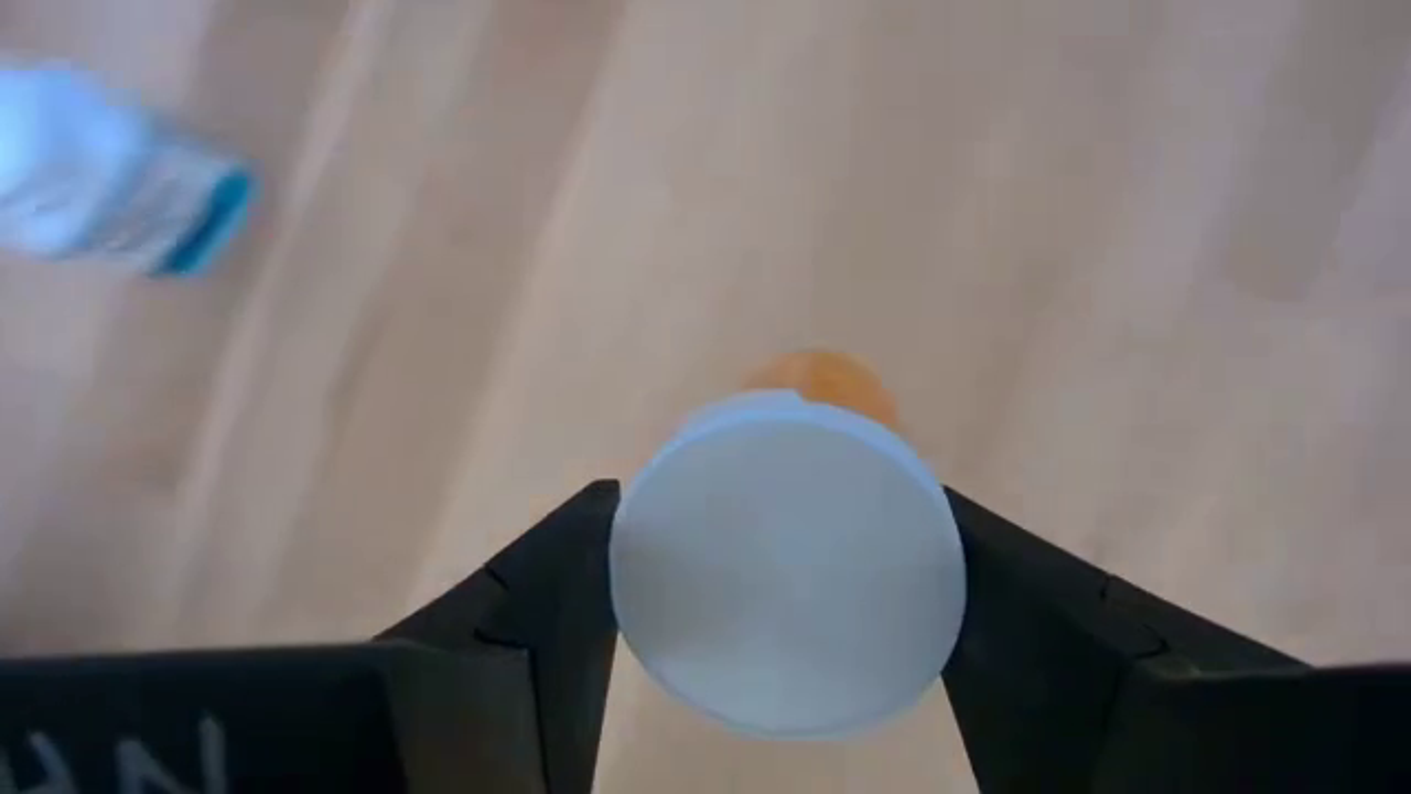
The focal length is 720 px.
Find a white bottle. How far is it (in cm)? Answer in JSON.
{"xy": [124, 199], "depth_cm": 20.9}
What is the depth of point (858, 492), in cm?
8.4
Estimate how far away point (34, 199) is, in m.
0.188
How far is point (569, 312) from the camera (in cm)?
26.6
